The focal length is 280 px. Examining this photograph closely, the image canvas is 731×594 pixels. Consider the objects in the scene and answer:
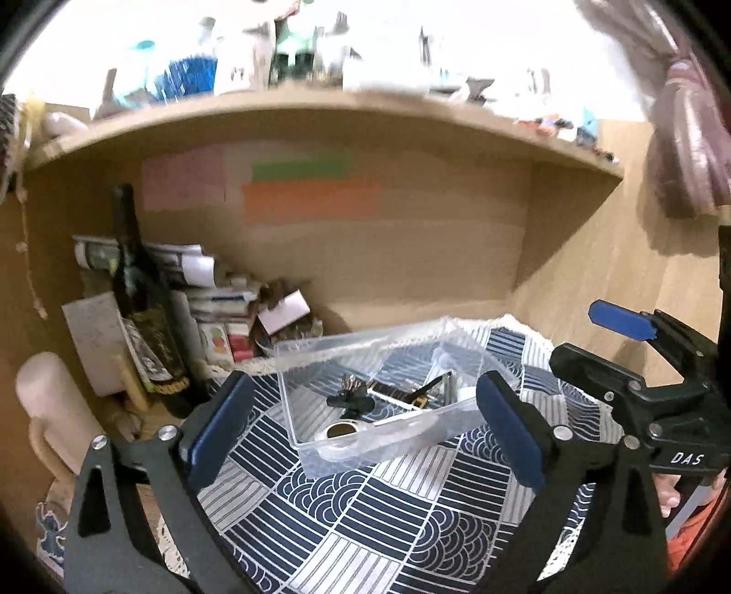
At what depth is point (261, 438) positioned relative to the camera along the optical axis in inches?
10.75

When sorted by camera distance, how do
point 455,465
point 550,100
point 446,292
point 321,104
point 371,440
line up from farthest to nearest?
1. point 446,292
2. point 550,100
3. point 455,465
4. point 371,440
5. point 321,104

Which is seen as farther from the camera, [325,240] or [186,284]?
[325,240]

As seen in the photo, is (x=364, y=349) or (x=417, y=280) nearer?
(x=364, y=349)

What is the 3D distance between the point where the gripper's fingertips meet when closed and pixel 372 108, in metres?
0.181

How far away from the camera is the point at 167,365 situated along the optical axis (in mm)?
253

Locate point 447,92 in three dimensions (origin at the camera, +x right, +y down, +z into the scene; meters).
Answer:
(0.074, -0.181, 0.194)

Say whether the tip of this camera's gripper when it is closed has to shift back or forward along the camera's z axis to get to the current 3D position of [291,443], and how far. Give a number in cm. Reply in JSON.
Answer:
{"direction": "forward", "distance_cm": 7.6}

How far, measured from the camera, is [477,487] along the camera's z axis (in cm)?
22.7

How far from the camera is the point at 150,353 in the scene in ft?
0.775

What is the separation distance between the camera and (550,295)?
1.441 ft

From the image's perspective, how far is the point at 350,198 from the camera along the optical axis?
16.05 inches

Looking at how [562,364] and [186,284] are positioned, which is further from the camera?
[186,284]

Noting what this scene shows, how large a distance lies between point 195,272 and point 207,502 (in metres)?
0.254

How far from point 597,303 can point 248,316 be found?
38.0 centimetres

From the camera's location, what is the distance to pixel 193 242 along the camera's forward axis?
14.77 inches

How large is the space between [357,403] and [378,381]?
53 millimetres

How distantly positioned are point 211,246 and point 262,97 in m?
0.292

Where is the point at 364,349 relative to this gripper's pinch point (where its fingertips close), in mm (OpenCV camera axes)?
(0, 46, 293)

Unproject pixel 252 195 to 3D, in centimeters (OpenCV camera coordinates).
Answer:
(-16.4, -14.8, 37.1)

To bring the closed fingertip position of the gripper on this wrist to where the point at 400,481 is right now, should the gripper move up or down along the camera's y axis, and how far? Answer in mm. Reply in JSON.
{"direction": "down", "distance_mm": 156}

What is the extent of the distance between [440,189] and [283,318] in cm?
32.0

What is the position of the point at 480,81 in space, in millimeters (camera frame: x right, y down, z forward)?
(94, -173, 163)

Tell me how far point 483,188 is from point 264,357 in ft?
1.490

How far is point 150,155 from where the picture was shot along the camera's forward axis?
282 millimetres

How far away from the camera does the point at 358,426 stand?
0.271 m

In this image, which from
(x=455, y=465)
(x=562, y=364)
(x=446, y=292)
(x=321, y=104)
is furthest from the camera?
(x=446, y=292)
